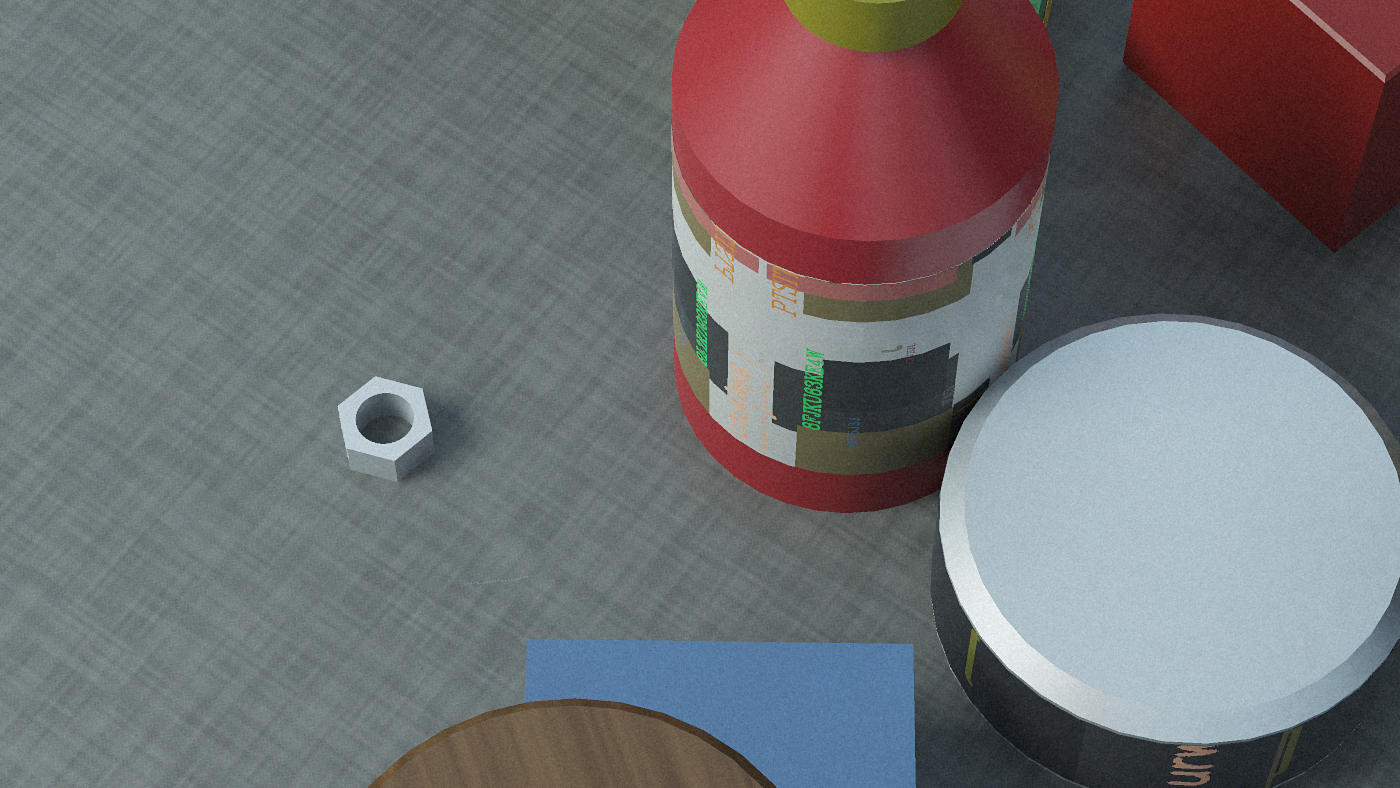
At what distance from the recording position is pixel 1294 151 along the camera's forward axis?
0.673 meters

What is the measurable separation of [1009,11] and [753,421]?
0.315ft

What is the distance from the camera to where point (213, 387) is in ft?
2.194

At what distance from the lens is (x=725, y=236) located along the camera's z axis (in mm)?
591

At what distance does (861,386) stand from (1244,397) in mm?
70

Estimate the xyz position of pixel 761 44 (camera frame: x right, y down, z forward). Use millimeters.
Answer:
(10, -56, 570)

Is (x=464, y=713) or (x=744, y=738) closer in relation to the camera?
(x=744, y=738)

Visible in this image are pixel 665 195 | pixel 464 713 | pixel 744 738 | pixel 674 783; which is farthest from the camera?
pixel 665 195

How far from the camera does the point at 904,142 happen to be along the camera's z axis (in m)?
0.567

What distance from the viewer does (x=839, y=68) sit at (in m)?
0.562

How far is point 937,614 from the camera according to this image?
63.5 cm

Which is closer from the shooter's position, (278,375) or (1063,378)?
(1063,378)

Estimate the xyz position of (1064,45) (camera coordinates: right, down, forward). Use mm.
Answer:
(73, -70, 708)

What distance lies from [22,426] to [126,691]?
6.0 centimetres

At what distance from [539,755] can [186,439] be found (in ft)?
0.695

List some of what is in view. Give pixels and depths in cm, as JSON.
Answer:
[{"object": "nut", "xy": [384, 404], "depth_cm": 66.2}]

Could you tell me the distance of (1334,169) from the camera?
66.5 centimetres

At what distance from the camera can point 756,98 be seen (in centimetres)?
57.2
